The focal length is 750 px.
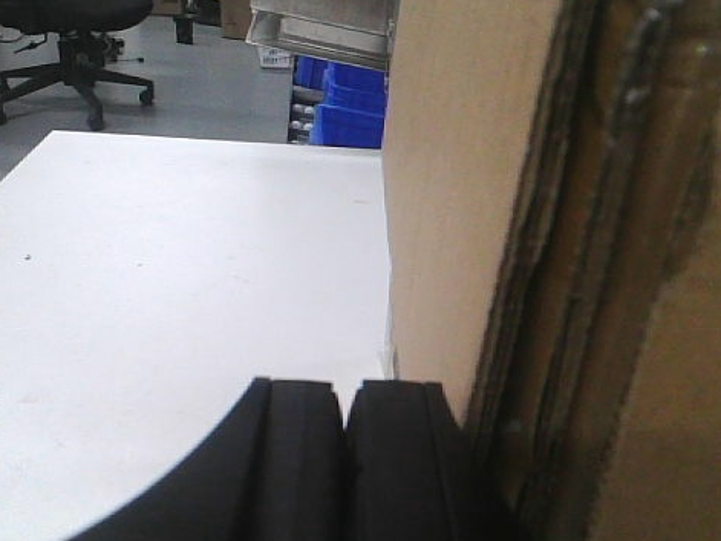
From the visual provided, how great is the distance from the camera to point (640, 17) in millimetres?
74

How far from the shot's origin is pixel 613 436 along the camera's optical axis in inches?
3.69

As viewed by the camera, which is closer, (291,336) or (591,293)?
(591,293)

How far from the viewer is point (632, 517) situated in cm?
9.9

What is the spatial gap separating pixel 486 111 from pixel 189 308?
14.88 inches

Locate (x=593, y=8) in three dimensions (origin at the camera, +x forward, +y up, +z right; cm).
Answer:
(8.2, 2.8, 2.5)

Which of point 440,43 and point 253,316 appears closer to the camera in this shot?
point 440,43

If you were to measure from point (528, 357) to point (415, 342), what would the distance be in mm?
89

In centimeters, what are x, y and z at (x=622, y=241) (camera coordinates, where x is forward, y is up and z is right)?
(8.6, 0.3, 2.9)

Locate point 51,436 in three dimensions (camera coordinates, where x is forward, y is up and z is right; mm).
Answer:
(362, -80, -150)

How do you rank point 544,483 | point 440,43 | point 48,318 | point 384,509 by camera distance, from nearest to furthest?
point 384,509 → point 544,483 → point 440,43 → point 48,318

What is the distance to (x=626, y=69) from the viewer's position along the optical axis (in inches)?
3.03

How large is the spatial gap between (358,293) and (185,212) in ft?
0.57

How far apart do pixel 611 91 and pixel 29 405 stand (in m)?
0.37

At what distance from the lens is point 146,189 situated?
63.4 centimetres

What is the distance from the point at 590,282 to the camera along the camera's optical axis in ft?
0.29

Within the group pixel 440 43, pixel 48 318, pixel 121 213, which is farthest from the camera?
pixel 121 213

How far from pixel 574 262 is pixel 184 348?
1.221 feet

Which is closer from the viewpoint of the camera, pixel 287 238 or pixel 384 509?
pixel 384 509

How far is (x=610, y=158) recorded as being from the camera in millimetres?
82

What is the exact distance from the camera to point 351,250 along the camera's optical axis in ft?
1.87

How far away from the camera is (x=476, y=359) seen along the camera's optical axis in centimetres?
10.8

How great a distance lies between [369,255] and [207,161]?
0.22m
